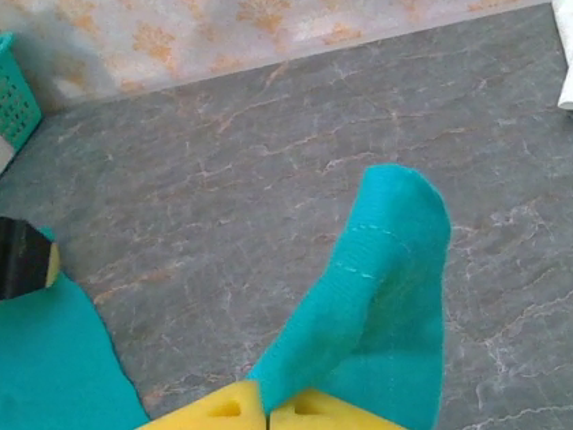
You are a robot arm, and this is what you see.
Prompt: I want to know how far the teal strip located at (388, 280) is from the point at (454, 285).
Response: 23.1 centimetres

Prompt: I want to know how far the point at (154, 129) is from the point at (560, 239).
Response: 39.6 centimetres

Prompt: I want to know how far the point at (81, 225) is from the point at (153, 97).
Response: 18.0 centimetres

